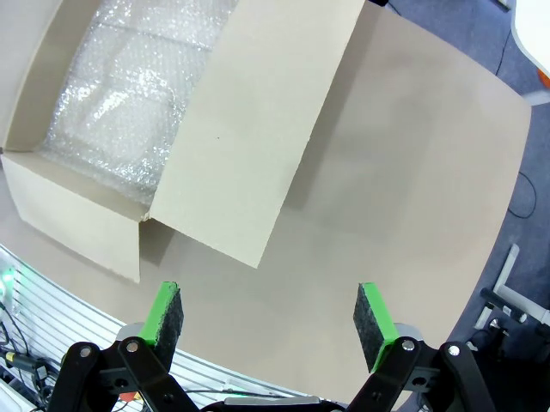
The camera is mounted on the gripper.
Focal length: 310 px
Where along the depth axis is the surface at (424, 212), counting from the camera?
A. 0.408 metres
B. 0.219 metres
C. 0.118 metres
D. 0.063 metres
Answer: A. 0.408 metres
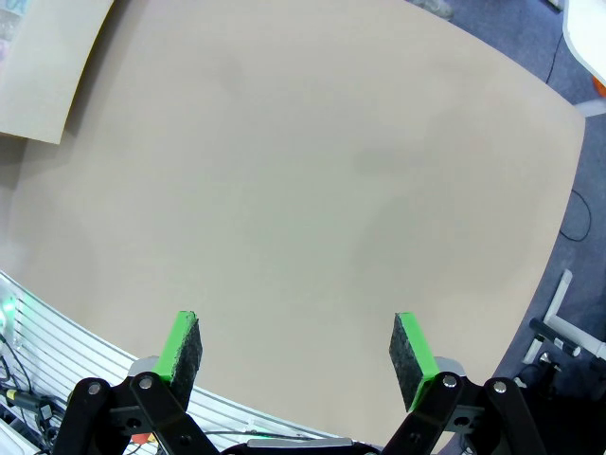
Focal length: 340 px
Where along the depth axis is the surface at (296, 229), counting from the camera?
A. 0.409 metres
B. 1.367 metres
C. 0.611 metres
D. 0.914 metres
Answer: A. 0.409 metres
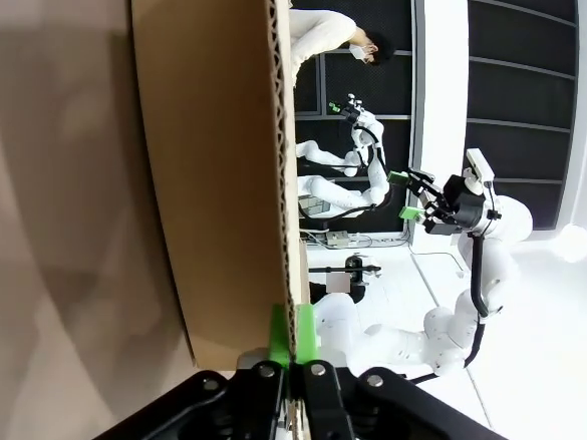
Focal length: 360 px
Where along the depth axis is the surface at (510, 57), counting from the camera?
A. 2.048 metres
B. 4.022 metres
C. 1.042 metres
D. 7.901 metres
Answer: B. 4.022 metres
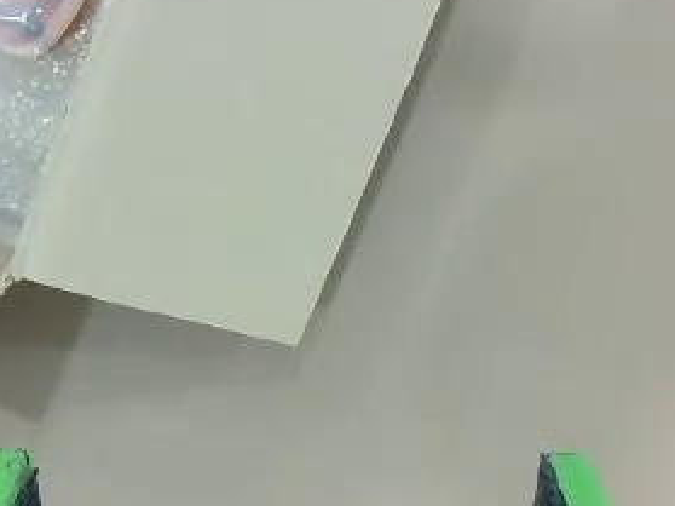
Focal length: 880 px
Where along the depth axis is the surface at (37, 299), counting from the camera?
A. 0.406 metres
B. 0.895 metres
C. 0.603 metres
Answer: A. 0.406 metres
